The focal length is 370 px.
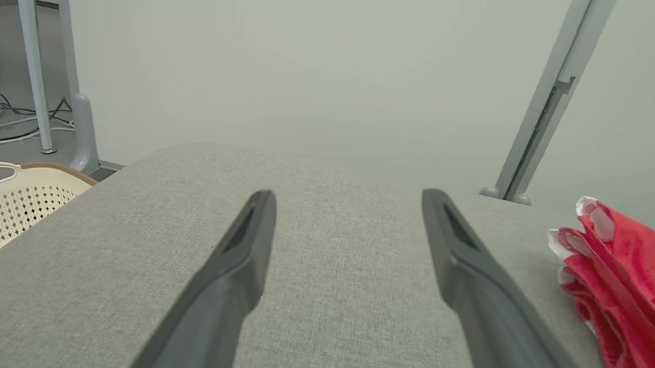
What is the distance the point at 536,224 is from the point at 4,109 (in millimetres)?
1678

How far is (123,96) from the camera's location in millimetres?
869

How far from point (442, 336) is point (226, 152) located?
347 mm

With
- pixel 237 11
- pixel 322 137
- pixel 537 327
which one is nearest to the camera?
pixel 537 327

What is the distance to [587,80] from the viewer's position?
65.3cm

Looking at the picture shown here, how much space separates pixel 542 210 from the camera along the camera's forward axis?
45.0 centimetres

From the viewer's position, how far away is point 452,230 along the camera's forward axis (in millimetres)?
86

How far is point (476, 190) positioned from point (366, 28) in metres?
0.423

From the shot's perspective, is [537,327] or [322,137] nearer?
[537,327]

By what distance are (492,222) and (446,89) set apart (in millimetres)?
397

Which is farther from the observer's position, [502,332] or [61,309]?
[61,309]

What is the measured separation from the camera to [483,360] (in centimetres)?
6.5

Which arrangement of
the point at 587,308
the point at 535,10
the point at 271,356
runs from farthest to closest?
the point at 535,10, the point at 587,308, the point at 271,356

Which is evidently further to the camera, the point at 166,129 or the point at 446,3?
the point at 166,129

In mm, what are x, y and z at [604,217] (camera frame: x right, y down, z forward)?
(220, 27, 274)

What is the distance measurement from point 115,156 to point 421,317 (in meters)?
0.932

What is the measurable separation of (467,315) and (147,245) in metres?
0.288

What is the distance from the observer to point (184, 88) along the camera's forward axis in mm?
828

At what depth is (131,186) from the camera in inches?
15.22

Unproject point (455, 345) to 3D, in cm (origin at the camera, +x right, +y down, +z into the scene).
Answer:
(8.6, 10.9, 24.4)

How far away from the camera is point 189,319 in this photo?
2.68 inches

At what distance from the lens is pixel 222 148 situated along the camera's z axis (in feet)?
1.651

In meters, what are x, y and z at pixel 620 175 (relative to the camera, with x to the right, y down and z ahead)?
(0.616, -0.017, 0.719)
